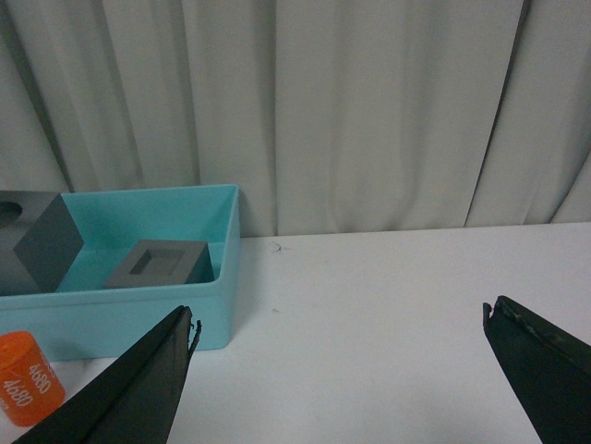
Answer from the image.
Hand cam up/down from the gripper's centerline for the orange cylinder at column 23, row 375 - down
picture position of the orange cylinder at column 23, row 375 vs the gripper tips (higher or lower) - lower
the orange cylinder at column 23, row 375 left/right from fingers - 246 millimetres left
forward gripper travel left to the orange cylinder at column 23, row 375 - 133 millimetres
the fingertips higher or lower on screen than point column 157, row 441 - higher
